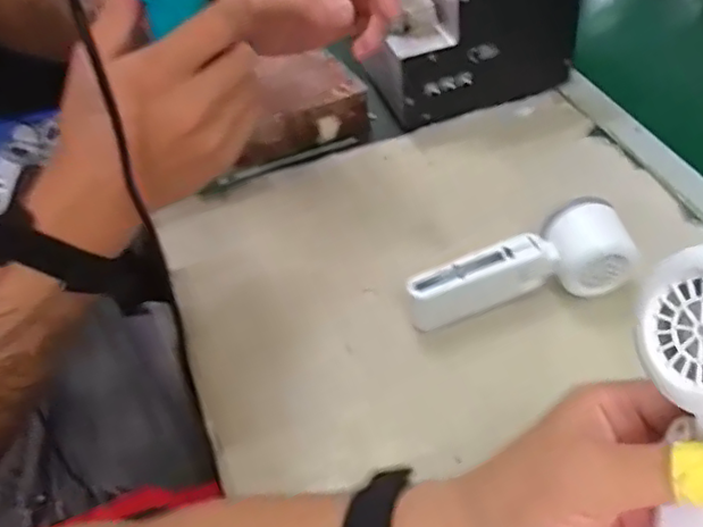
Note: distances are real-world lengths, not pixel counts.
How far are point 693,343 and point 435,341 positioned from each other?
0.846ft

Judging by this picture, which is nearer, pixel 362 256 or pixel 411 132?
pixel 362 256

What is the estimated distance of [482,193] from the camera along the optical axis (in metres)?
0.560

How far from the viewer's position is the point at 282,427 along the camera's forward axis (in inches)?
16.75

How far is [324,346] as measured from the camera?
18.06 inches

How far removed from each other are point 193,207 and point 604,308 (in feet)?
1.125

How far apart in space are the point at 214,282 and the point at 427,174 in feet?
0.683

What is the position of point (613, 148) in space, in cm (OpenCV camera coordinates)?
(23.8, -10.5, 56.5)

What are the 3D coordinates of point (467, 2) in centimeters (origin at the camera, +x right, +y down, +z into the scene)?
(9.8, -21.9, 53.9)

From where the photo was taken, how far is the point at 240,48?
398 mm

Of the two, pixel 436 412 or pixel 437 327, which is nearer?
pixel 436 412

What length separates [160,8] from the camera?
378mm

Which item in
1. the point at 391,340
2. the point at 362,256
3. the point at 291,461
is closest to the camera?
the point at 291,461

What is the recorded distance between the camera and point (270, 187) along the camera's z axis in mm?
582

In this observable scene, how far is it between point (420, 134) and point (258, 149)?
0.491 feet

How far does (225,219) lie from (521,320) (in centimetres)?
25.9

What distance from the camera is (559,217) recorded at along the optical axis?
0.459 metres

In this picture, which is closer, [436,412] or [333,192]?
[436,412]

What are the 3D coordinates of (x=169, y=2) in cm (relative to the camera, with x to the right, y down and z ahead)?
(-9.9, -14.4, 37.8)

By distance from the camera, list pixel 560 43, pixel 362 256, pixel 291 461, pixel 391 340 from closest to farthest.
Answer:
pixel 291 461
pixel 391 340
pixel 362 256
pixel 560 43

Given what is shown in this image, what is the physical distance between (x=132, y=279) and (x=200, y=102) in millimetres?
380

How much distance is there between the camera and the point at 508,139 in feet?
1.965

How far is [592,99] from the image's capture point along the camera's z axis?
0.611 m
